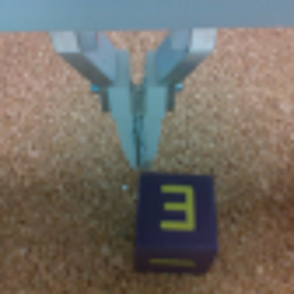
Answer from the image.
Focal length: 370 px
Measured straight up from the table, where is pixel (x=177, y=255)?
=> 2.7 centimeters
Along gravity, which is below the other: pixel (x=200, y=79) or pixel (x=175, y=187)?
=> pixel (x=200, y=79)
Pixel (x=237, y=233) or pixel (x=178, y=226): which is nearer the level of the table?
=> pixel (x=237, y=233)
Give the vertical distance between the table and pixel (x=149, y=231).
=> 3.4 centimeters
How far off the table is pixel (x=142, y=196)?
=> 3.4 centimeters
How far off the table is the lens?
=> 18.0 centimeters
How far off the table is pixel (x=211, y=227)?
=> 3.5 centimeters
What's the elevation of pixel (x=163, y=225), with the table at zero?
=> 3.4 centimeters
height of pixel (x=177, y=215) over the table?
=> 3.4 centimeters
